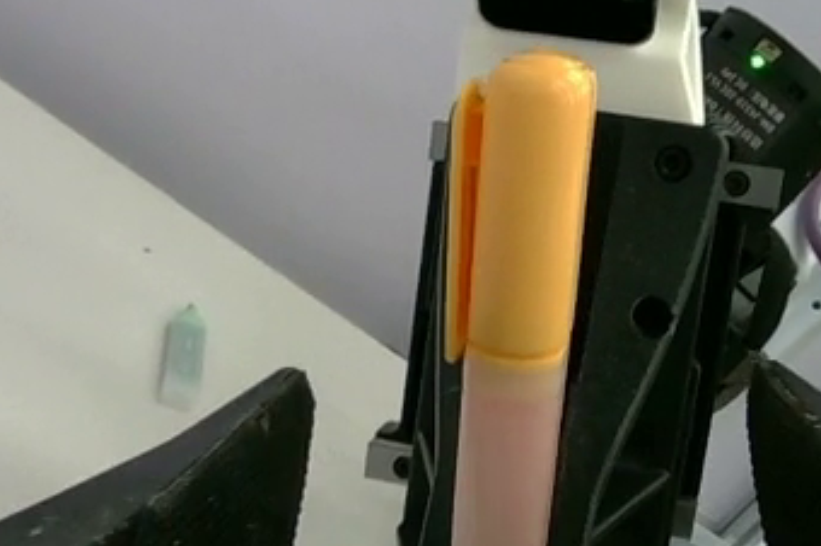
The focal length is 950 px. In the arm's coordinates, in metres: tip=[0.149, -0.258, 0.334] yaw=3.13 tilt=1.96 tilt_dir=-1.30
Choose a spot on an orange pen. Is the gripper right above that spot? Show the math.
Orange pen: at (522, 131)
Going straight down, the gripper lands at: (427, 508)
Error right in the image ≈ -0.026 m, ignoring height (the point only appears right of the landing spot because of the viewpoint)
Error up in the image ≈ -0.019 m, ignoring height (the point only appears above the landing spot because of the viewpoint)
Image right, in the arm's axes = (cos(yaw), sin(yaw)) = (cos(3.13), sin(3.13)) = (-1.000, 0.012)
Image up, in the arm's axes = (-sin(yaw), cos(yaw)) = (-0.012, -1.000)
Move = error right · image right + error up · image up = -0.026 · (-1.000, 0.012) + (-0.019) · (-0.012, -1.000) = (0.026, 0.019) m
Target = tip + move = (0.149, -0.258) + (0.026, 0.019) = (0.175, -0.239) m
Distance to move = √(0.026² + 0.019²) = 0.032 m
Lined up (within 0.02 m)? 0.032 ≥ 0.02, so no
